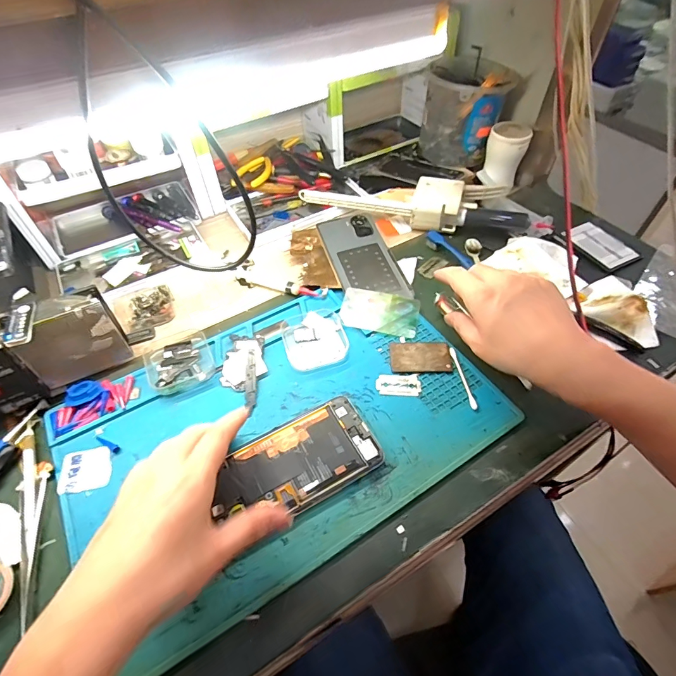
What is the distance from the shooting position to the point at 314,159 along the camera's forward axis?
608 mm

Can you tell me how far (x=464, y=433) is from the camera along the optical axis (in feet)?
1.182

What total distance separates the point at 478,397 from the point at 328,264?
9.31 inches

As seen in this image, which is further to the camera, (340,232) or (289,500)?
(340,232)

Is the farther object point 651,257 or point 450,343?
point 651,257

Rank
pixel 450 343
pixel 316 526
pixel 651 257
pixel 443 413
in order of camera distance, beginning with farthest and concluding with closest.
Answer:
pixel 651 257, pixel 450 343, pixel 443 413, pixel 316 526

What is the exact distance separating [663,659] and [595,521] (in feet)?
0.869

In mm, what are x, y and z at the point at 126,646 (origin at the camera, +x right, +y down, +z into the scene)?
(-109, 159, 206)

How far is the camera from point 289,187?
58.7 centimetres

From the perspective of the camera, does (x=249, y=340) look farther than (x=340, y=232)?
No

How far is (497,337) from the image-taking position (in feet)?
1.082

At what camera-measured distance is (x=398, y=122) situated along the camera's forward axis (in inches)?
29.55

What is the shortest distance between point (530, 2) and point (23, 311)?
697mm

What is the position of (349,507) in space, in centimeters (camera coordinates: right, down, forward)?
(0.9, 13.7, 32.3)

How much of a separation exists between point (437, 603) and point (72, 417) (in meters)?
0.818

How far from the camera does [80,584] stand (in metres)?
0.215

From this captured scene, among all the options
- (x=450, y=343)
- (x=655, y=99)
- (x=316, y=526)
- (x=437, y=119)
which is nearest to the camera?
(x=316, y=526)

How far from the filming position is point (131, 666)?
260mm

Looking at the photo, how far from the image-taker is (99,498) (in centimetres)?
33.4

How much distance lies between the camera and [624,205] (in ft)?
4.022

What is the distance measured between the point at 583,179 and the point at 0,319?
66.5 cm

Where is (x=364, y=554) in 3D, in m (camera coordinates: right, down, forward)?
(0.020, 0.165, 0.305)

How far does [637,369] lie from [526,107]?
0.467m
